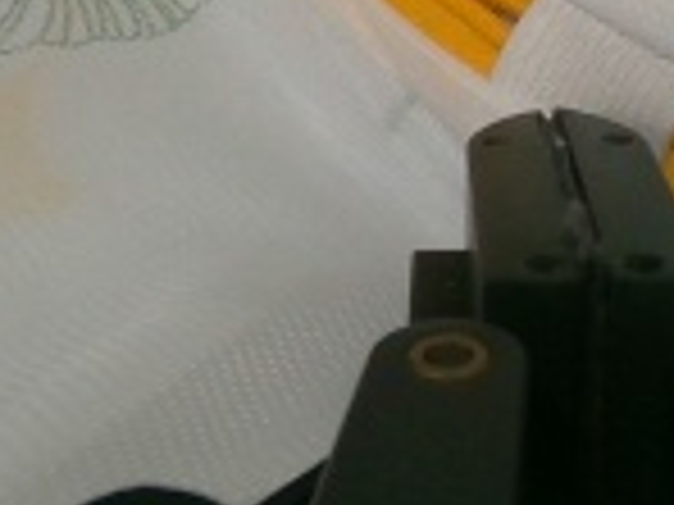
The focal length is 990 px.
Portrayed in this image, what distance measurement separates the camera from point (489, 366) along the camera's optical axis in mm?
65

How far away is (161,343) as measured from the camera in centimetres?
11.8

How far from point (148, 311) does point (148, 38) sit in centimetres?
4.0

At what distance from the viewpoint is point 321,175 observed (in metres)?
0.111

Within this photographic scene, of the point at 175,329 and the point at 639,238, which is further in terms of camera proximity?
the point at 175,329

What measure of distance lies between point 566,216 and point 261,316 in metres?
0.043

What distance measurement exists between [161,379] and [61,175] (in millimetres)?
41

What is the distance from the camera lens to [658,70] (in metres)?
0.092

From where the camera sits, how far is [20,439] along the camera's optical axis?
4.97 inches

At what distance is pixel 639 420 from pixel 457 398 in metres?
0.017

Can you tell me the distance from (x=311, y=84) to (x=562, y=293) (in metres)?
0.054

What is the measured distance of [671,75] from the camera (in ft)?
0.301

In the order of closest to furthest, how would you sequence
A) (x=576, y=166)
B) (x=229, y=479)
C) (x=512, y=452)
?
(x=512, y=452) < (x=576, y=166) < (x=229, y=479)

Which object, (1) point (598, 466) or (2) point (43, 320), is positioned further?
(2) point (43, 320)

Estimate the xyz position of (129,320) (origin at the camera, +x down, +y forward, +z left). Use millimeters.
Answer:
(8, 123, 24)

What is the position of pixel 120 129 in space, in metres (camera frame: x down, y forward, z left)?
(-0.017, 0.136, 0.028)

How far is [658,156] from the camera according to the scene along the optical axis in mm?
90

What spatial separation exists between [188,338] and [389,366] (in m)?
0.052

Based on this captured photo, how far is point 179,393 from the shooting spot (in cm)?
11.2

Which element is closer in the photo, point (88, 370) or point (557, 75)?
point (557, 75)

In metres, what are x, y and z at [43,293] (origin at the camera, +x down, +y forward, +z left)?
(0.005, 0.136, 0.038)

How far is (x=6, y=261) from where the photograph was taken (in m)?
0.144

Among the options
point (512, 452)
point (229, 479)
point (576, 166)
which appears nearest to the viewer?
point (512, 452)
